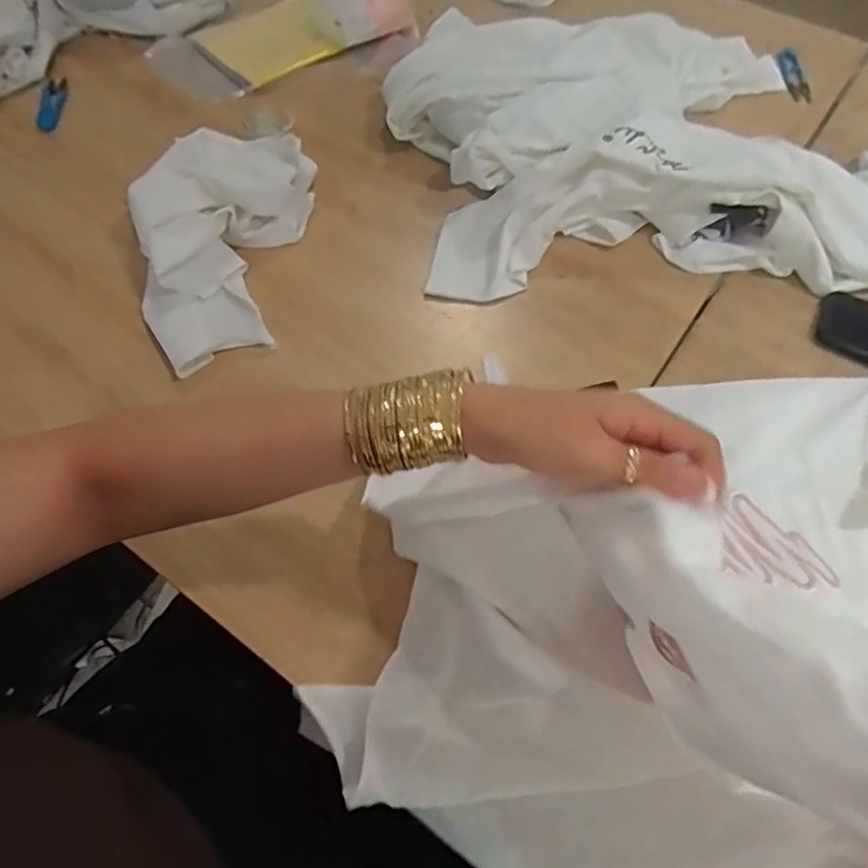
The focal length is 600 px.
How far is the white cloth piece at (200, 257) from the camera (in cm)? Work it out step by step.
Opposite edges: (197, 129), (197, 371)
Real span: about 26.0 cm
Span in the image = 371 - 129 = 242 px
Depth = focal length * real span / span in the image = 600 * 26.0 / 242 = 64.5 cm
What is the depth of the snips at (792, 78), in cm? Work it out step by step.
Opposite edges: (785, 47), (808, 103)
Real span: about 8.5 cm
Span in the image = sqrt((808 - 785)^2 + (103 - 47)^2) = 61 px
Depth = focal length * real span / span in the image = 600 * 8.5 / 61 = 83.6 cm
